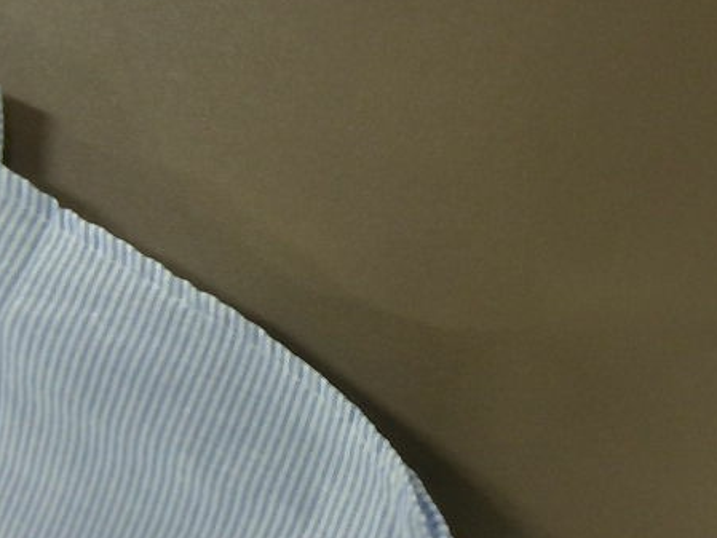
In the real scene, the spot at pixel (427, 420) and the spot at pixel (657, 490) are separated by 56 millimetres, point to point.
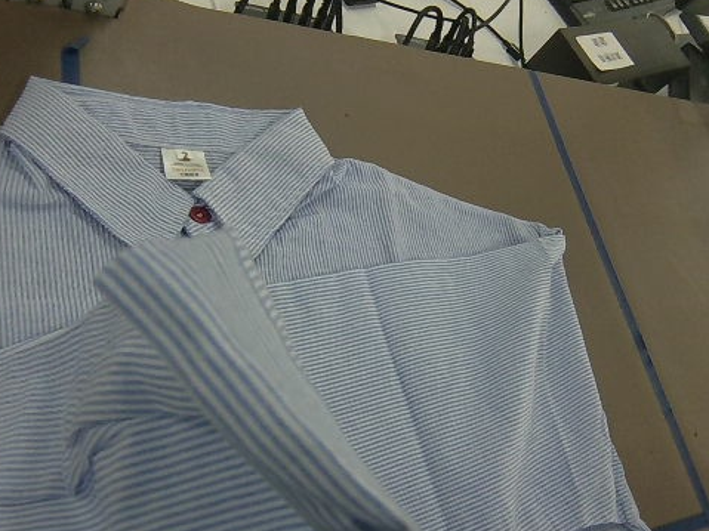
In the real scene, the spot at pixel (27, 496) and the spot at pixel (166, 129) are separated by 221 millimetres, point to point.
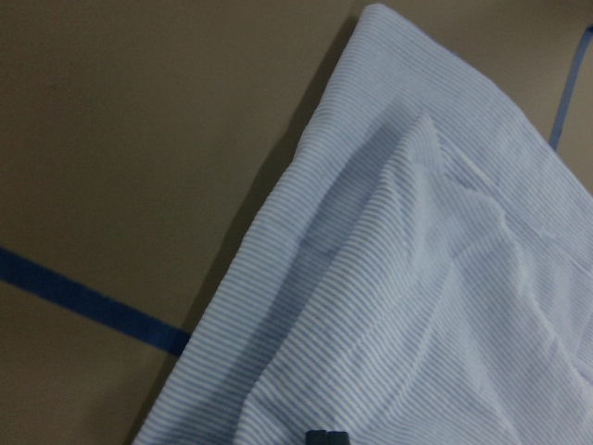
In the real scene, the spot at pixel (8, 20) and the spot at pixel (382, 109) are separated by 162 millimetres, point to point.
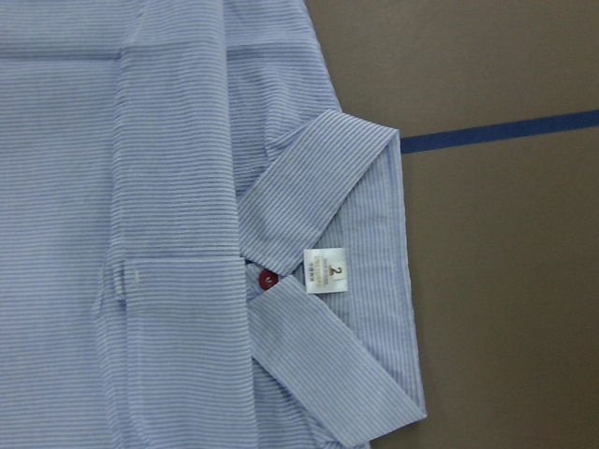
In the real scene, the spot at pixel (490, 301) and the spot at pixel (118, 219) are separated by 217 millimetres, point to point.
